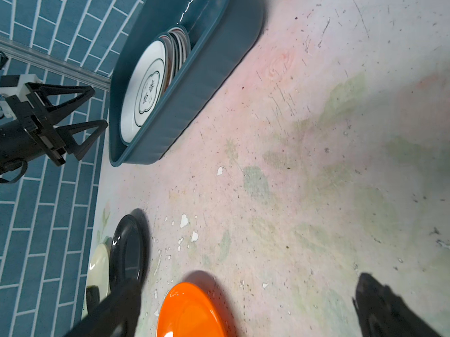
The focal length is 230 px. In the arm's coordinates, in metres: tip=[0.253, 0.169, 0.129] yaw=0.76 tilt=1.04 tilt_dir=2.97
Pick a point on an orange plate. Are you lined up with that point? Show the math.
Orange plate: at (190, 323)
Going straight down, the gripper lands at: (350, 261)
Offset right in the picture ~ -0.206 m
Offset up in the picture ~ -0.080 m
Picture right, in the arm's axes = (cos(yaw), sin(yaw)) = (cos(0.76), sin(0.76)) = (0.725, 0.689)
Picture up, in the arm's axes = (-sin(yaw), cos(yaw)) = (-0.689, 0.725)
Move = offset right * picture right + offset up * picture up = -0.206 * (0.725, 0.689) + (-0.080) * (-0.689, 0.725) = (-0.094, -0.200) m
Goal = tip + move = (0.253, 0.169) + (-0.094, -0.200) = (0.159, -0.031) m
Distance to move = sqrt((-0.094)**2 + (-0.200)**2) = 0.221 m
Lined up (within 0.02 m)? 0.221 >= 0.02, so no
